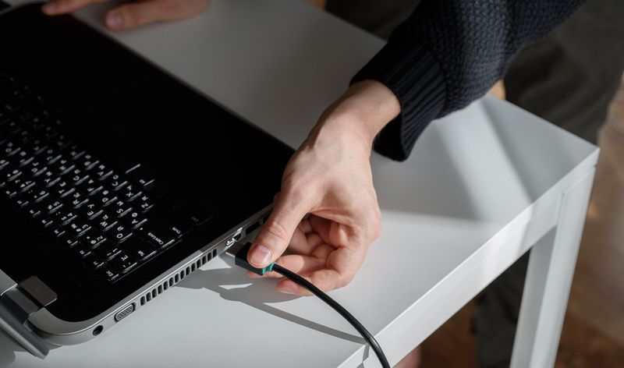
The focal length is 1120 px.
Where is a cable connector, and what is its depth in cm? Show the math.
Position in the image: (242, 258)
Opposite edges: (230, 246), (266, 272)
Size in the image = sqrt((266 - 230)^2 + (272 - 246)^2) = 44 px
Physical size: about 3.2 cm
Distance from the camera = focal length * physical size / size in the image = 1120 * 3.2 / 44 = 81.5 cm
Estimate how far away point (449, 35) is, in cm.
89.6
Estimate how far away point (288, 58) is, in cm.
101.6
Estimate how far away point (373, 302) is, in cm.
80.3
